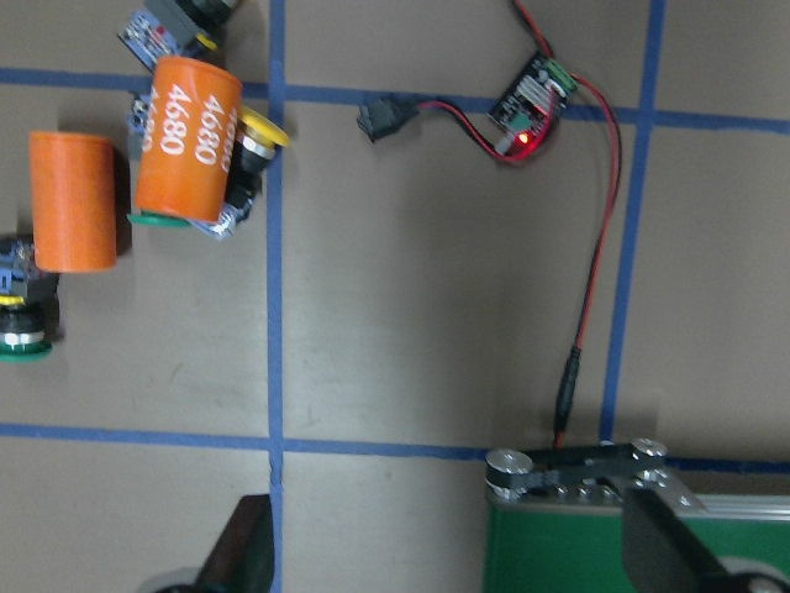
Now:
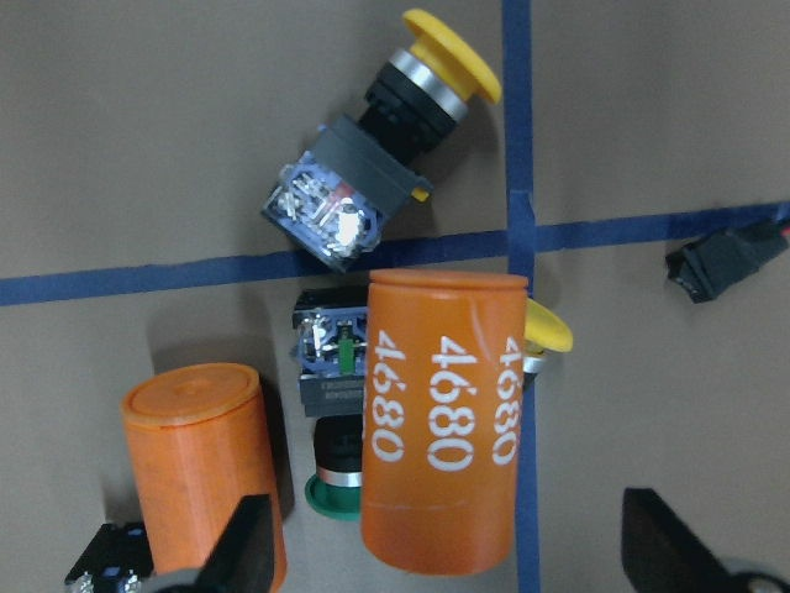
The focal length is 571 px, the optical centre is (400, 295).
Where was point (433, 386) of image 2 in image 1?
[167, 109]
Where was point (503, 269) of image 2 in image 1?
[265, 106]
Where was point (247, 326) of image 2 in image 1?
[114, 117]
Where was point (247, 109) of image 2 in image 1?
out of view
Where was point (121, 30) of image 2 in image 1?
out of view
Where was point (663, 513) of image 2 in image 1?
on the gripper
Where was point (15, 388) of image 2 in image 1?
out of view
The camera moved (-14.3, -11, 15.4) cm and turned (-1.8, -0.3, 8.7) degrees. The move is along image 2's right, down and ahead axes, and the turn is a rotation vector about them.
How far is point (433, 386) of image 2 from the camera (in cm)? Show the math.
In image 1: (167, 109)
Lens distortion: small
Without the rotation = (167, 109) rotated by (1.8, 0.3, -8.7) degrees = (141, 127)
Parallax in x = 141 − 433 = -292 px
Pixels from centre = 141 − 400 = -259 px
Depth = (focal length × move right − pixels from centre × move ahead) / parallax = (571 × (-14.3) − (-259) × 15.4) / (-292) = (-8165.3 − (-3988.6)) / (-292) = -4176.7 / (-292) = 14.3 cm
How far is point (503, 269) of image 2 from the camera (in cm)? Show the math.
In image 1: (265, 106)
Lens distortion: small
Without the rotation = (265, 106) rotated by (1.8, 0.3, -8.7) degrees = (238, 109)
Parallax in x = 238 − 503 = -265 px
Pixels from centre = 238 − 400 = -162 px
Depth = (focal length × move right − pixels from centre × move ahead) / parallax = (571 × (-14.3) − (-162) × 15.4) / (-265) = (-8165.3 − (-2494.8)) / (-265) = -5670.5 / (-265) = 21.4 cm
